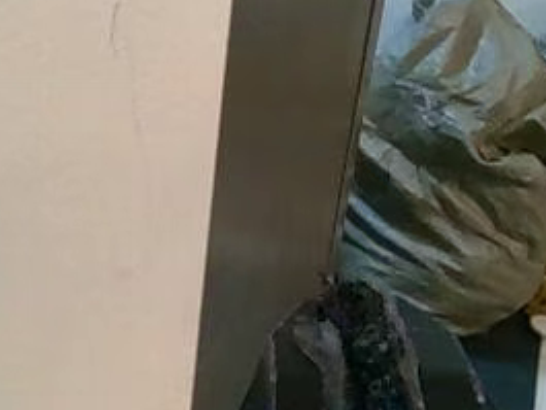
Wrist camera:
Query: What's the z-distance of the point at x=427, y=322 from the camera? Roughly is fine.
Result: 10 centimeters.
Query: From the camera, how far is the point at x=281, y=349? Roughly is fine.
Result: 8 centimeters.
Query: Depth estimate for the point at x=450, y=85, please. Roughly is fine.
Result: 140 centimeters.
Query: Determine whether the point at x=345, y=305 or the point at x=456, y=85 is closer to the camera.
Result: The point at x=345, y=305.
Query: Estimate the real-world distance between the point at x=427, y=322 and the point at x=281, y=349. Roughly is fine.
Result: 2 centimeters.
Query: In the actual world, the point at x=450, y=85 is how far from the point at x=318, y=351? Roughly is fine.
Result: 137 centimeters.
